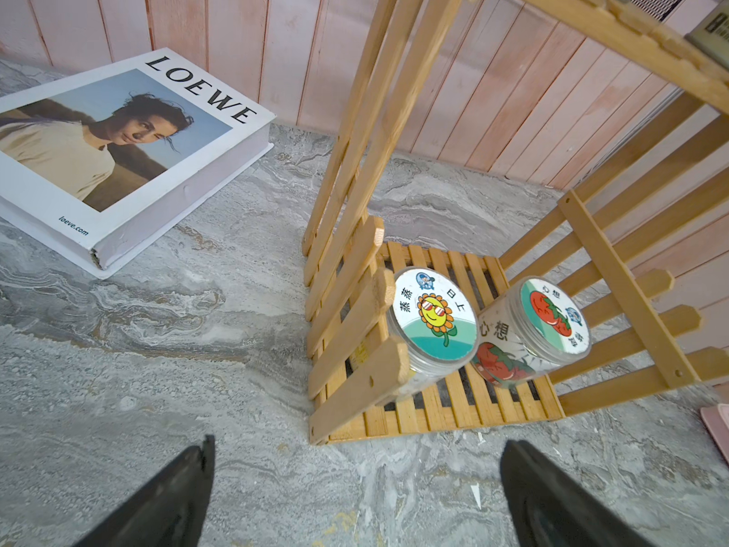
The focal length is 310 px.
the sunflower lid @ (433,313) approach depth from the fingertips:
5.3in
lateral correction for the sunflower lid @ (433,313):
right
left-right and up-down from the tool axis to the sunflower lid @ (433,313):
2.3in right, then 1.6in down
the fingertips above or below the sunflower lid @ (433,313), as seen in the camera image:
below
